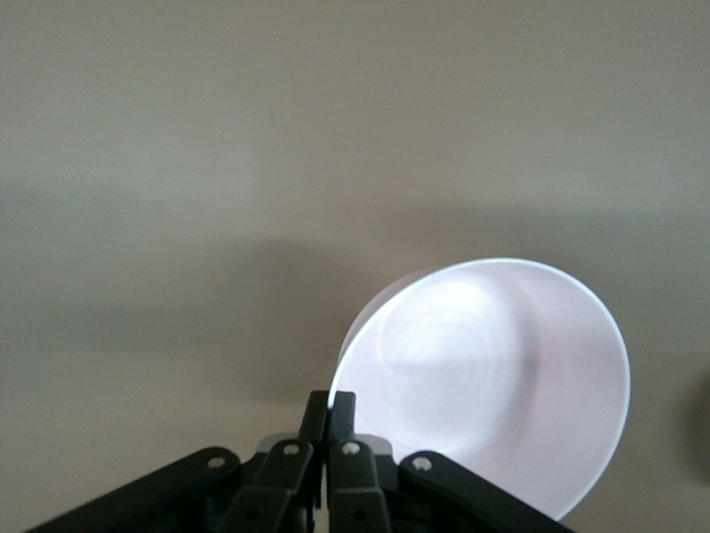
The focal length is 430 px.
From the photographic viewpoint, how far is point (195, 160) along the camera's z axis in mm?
291

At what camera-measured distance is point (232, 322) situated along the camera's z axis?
0.308m

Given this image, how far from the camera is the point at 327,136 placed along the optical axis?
292 millimetres

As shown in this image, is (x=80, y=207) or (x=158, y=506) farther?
(x=80, y=207)

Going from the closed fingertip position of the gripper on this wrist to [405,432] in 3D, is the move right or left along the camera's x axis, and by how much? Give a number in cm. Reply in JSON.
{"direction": "right", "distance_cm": 3.4}

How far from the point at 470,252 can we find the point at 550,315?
0.380 ft

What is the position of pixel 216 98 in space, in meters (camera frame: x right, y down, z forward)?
(-0.095, -0.116, 0.286)

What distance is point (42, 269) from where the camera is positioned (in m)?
0.298

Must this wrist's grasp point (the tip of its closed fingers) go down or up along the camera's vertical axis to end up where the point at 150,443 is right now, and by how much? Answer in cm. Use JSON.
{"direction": "down", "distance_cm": 6.7}

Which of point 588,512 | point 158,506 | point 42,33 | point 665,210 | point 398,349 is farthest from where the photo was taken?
point 588,512

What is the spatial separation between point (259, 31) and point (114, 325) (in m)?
0.226

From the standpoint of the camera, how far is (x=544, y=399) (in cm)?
20.6

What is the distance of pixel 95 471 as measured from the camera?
0.320 m

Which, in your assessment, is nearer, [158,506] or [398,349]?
[158,506]

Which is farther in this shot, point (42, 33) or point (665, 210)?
point (665, 210)

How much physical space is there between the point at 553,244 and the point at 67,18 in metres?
0.360

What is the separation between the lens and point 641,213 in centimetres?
30.8

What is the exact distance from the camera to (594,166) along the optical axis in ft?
0.990

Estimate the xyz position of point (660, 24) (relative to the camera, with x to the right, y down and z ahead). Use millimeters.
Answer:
(204, -167, 289)

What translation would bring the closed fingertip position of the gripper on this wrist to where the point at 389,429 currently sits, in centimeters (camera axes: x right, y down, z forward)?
(2.6, 1.8, 5.4)

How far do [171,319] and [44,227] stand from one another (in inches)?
4.15

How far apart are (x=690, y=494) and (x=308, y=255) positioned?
358 millimetres

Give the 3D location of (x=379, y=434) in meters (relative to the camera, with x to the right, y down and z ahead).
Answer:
(0.011, 0.082, 0.215)

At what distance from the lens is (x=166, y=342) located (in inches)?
12.16

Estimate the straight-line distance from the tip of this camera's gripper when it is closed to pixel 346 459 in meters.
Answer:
0.053

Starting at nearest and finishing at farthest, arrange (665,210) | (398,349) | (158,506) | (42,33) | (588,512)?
(158,506) < (398,349) < (42,33) < (665,210) < (588,512)

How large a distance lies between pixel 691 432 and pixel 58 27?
21.23 inches
